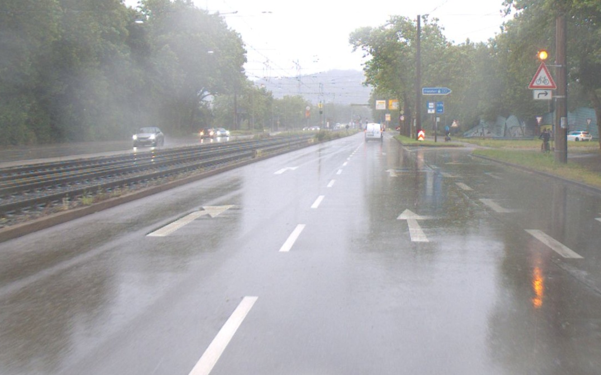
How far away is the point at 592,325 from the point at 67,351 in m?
4.06

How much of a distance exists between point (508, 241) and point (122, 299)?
97.4 feet

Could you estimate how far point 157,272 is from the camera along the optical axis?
9953 mm

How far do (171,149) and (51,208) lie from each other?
35881 millimetres

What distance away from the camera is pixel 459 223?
3010 inches

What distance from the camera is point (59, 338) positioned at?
6823 millimetres

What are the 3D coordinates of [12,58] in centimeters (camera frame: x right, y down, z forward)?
(-2042, -879, 6616)

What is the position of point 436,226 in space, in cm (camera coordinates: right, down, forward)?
(1163, 320, 7689)

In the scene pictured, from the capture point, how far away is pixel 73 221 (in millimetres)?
14312

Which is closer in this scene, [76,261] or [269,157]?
[76,261]

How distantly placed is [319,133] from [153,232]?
217ft

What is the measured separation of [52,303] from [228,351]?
8.15ft

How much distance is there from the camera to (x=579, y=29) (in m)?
45.9

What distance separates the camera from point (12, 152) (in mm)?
57828

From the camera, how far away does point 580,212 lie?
35175 millimetres

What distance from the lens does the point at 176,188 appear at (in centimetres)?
2170

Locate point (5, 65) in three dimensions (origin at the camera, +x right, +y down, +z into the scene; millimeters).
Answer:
(-20508, -8233, 64957)

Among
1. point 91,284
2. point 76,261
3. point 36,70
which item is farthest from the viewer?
point 36,70

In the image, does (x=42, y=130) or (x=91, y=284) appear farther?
(x=42, y=130)

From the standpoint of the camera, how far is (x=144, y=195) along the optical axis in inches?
740

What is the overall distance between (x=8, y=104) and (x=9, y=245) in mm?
56470

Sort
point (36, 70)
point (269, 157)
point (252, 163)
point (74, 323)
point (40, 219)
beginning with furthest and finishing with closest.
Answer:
point (36, 70) > point (269, 157) > point (252, 163) > point (40, 219) > point (74, 323)
